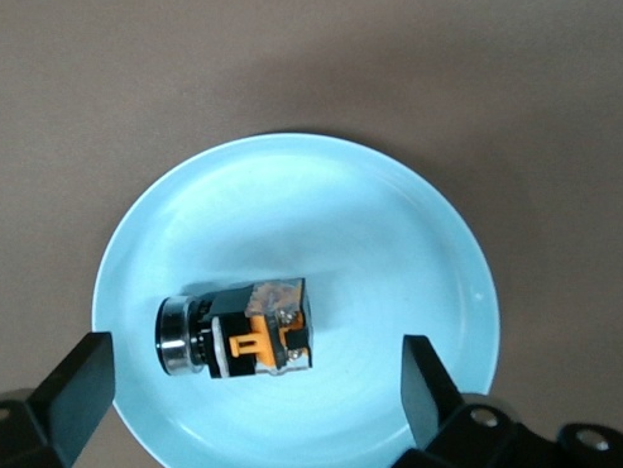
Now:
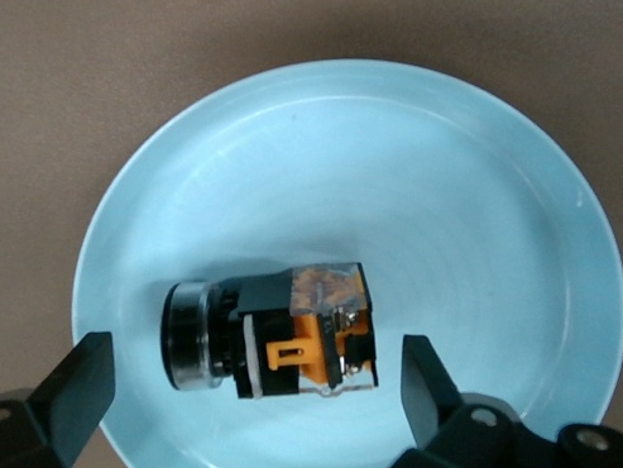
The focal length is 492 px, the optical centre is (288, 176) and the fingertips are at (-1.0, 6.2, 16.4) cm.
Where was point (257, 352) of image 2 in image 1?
[223, 344]
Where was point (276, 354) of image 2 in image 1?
[237, 345]
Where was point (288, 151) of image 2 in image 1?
[248, 196]
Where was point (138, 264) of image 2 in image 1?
[139, 284]
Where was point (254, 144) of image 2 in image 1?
[222, 192]
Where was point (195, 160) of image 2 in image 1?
[179, 205]
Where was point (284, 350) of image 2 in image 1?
[243, 342]
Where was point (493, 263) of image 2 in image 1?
[406, 276]
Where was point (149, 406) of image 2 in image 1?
[148, 386]
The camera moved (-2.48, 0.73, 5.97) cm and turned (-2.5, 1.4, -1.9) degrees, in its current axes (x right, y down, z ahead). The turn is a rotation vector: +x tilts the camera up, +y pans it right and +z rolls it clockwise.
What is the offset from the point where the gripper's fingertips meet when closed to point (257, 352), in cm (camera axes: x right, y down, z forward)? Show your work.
Match in image 1: (223, 344)
Lens distortion: small
Corrected for the turn = (223, 344) rotated by (2.5, -1.4, 1.9) degrees = (207, 319)
Parallax in x = 207 − 257 = -50 px
Pixels from centre = 207 − 288 = -81 px
Depth = (focal length × move right − pixels from centre × move ahead) ÷ parallax = (492 × (-2.48) − (-81) × 5.97) ÷ (-50) = (-1220.16 − (-483.57)) ÷ (-50) = -736.59 ÷ (-50) = 14.7 cm
Right of the camera = (x − centre x) × depth ÷ focal length = (257 − 288) × 14.7 ÷ 492 = -0.9 cm
Down from the camera = (y − centre y) × depth ÷ focal length = (352 − 176) × 14.7 ÷ 492 = 5.3 cm
Offset = (right, down, depth) − fingertips = (-0.9, 5.3, 14.7) − (-1.0, 6.2, 16.4) = (0.1, -0.9, -1.7) cm
Between the fingers? maybe
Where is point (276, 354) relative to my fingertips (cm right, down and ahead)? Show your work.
Match in image 1: (237, 345)
Lens distortion: small
Corrected for the turn = (237, 345) rotated by (2.5, -1.4, 1.9) degrees = (220, 320)
Parallax in x = 220 − 276 = -56 px
Pixels from centre = 220 − 288 = -68 px
Depth = (focal length × move right − pixels from centre × move ahead) ÷ parallax = (492 × (-2.48) − (-68) × 5.97) ÷ (-56) = (-1220.16 − (-405.96)) ÷ (-56) = -814.2 ÷ (-56) = 14.5 cm
Right of the camera = (x − centre x) × depth ÷ focal length = (276 − 288) × 14.5 ÷ 492 = -0.4 cm
Down from the camera = (y − centre y) × depth ÷ focal length = (354 − 176) × 14.5 ÷ 492 = 5.2 cm
Offset = (right, down, depth) − fingertips = (-0.4, 5.2, 14.5) − (-1.0, 6.2, 16.4) = (0.6, -1.0, -1.9) cm
Between the fingers? maybe
